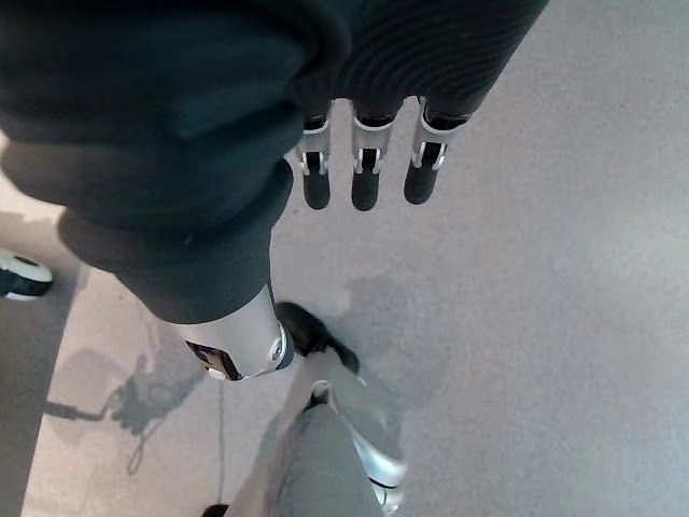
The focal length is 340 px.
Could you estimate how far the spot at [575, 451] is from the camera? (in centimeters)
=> 57.4cm
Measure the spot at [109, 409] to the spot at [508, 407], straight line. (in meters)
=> 0.735m
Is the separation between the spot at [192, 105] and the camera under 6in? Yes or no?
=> yes
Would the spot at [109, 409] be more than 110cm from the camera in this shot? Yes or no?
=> no
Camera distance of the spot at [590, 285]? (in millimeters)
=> 614mm
